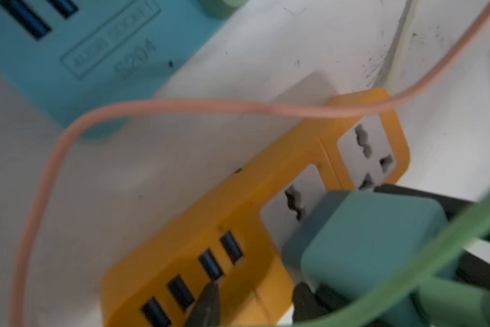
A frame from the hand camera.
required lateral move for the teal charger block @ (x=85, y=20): left
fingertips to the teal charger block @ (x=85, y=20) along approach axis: 0.03 meters
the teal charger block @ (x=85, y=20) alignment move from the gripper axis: 0.05 meters left and 0.08 meters up
